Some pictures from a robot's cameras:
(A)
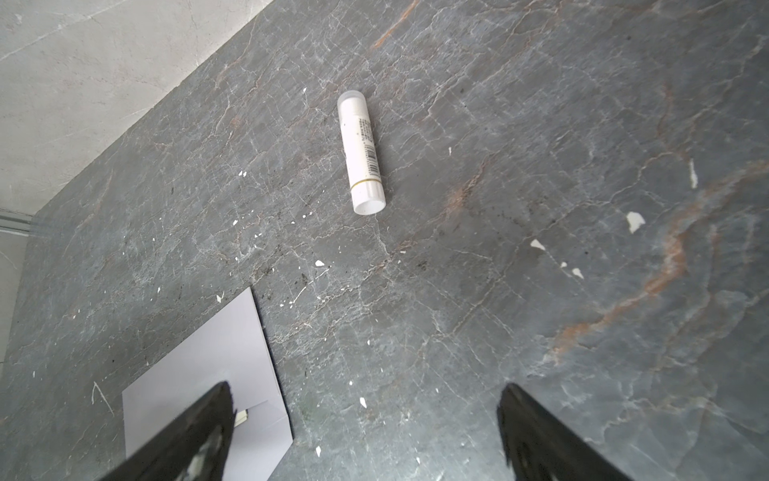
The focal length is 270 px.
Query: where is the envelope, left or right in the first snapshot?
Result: Left
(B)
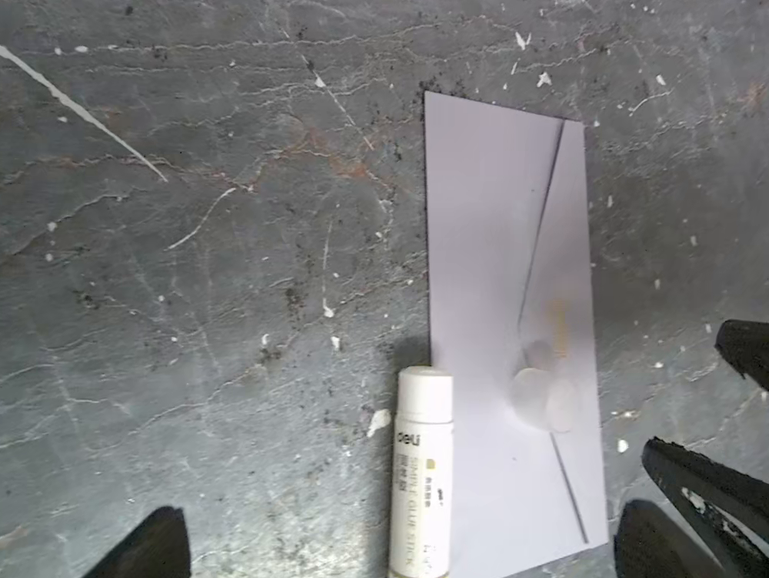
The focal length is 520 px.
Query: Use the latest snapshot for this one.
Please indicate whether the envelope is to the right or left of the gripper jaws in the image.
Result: Right
